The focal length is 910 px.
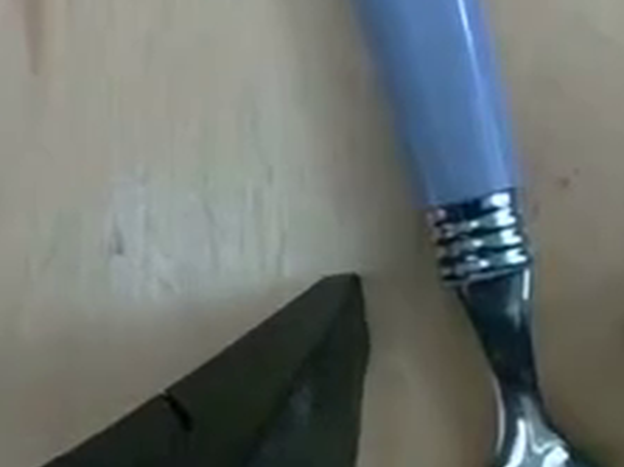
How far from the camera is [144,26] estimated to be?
0.112 meters

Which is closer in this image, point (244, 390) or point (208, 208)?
point (244, 390)

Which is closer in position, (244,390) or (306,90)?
(244,390)

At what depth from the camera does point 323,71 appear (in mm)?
110

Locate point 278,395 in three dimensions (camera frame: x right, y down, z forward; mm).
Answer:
(-2, 13, 77)

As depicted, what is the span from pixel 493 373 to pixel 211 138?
4.3 cm

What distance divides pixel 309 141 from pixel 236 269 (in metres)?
0.017

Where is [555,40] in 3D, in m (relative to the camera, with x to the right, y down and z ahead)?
(0.030, -0.024, 0.107)

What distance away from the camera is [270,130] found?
4.35 inches

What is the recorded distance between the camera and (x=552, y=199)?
0.107 meters

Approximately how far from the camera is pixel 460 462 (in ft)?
0.354

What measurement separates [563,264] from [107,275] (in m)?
0.054

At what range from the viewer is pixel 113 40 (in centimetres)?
11.2

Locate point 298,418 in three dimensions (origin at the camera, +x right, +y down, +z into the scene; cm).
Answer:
(-0.1, 1.5, 8.0)

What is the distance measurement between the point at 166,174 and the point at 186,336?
0.75 inches

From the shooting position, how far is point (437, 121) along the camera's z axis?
0.103m

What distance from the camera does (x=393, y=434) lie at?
109 millimetres

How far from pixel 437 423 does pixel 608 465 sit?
2.1 cm

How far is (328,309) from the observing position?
0.097m

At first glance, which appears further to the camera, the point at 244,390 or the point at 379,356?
the point at 379,356

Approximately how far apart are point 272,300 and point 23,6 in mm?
46
